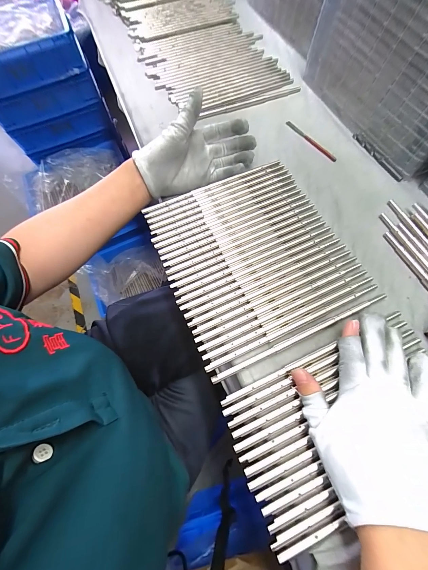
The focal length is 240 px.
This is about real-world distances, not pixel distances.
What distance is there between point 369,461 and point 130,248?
3.412 feet

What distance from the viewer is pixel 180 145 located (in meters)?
0.292

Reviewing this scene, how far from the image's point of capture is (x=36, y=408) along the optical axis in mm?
159

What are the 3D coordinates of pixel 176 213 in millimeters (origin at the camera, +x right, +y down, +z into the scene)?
(-51, -96, 320)

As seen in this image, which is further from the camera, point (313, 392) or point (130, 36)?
point (130, 36)

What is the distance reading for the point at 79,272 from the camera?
0.867 m

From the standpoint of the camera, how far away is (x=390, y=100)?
312 millimetres

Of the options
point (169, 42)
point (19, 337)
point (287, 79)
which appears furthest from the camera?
point (169, 42)

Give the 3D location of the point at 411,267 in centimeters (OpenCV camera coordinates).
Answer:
(23.5, -2.0, 28.4)

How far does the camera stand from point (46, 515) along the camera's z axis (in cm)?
13.2

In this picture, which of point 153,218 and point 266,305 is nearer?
point 266,305

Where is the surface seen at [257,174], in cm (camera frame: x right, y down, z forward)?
(6.2, -15.9, 34.4)

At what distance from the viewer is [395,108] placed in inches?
12.22

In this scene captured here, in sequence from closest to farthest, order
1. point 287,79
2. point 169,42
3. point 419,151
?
point 419,151 → point 287,79 → point 169,42

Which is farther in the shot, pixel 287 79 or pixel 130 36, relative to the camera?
pixel 130 36

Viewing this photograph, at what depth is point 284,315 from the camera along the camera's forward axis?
0.862 feet

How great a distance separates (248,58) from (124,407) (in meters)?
0.608

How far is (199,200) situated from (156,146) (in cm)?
8.2

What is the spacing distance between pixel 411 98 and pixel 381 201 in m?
0.120

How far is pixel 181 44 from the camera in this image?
474 millimetres

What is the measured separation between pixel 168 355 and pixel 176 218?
0.192 meters

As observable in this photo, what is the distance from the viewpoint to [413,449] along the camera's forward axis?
0.609 feet

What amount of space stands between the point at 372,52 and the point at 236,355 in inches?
16.68
